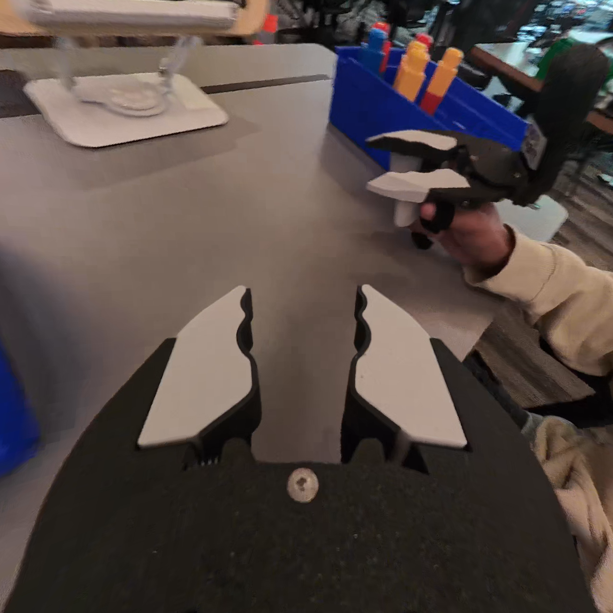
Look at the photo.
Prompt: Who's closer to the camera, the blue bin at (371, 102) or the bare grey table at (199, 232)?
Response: the bare grey table

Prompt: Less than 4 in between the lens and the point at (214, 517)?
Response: yes

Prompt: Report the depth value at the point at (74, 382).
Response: roughly 7.8 in

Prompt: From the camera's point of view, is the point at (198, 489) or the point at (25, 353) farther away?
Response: the point at (25, 353)

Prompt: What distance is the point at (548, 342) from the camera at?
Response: roughly 13.8 in

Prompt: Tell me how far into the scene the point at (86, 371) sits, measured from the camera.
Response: roughly 8.0 in

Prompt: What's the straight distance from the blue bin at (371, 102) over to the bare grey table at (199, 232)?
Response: roughly 13.6 in

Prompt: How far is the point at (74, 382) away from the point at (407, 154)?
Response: roughly 14.8 in

